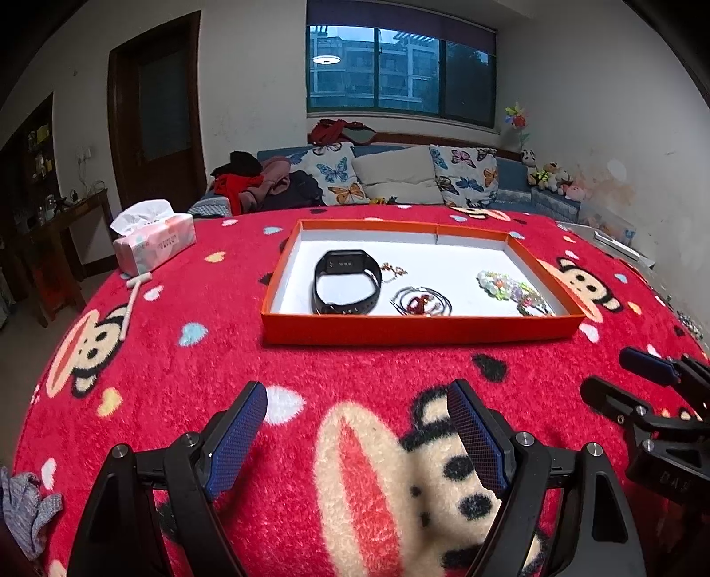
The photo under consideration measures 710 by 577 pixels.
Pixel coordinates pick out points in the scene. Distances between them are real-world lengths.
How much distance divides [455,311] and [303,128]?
1993mm

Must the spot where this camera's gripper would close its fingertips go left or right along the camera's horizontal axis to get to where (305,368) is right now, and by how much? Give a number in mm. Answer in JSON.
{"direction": "left", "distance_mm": 37}

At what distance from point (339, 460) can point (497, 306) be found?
216mm

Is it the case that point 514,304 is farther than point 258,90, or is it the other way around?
point 258,90

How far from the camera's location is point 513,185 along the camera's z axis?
1.916 meters

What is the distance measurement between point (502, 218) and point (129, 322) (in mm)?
660

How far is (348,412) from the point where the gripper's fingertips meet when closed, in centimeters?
4.7

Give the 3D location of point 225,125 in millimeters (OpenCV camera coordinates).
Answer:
(-951, -1329, 1486)

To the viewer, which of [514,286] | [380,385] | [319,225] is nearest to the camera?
[380,385]

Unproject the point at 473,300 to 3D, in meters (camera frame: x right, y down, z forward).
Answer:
(0.121, -0.008, 0.263)

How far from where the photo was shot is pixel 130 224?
29.6 centimetres

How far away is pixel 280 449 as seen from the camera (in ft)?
0.467

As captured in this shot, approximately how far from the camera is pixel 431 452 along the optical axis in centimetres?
14.2

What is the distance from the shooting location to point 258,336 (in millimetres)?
220

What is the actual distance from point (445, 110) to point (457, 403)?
10.427 ft

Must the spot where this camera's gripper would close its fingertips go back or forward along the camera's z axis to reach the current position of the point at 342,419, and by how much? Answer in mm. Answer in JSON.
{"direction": "forward", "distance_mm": 31}

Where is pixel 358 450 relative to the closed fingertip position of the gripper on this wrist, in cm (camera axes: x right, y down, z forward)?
(0.2, 4.8, 1.4)

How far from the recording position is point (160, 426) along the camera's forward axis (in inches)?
5.60

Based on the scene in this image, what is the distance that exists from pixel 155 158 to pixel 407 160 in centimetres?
211.9

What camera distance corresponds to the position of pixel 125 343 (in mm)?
204

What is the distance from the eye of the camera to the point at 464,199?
1733 millimetres

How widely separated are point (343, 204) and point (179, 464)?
1.659 meters

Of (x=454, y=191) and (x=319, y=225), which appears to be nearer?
(x=319, y=225)

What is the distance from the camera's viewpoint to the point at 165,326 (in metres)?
0.227

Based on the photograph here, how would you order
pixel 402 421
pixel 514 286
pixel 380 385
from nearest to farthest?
1. pixel 402 421
2. pixel 380 385
3. pixel 514 286

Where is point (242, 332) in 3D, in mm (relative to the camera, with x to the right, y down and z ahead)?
(-98, 21, 223)

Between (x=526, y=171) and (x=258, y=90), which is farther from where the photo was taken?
(x=526, y=171)
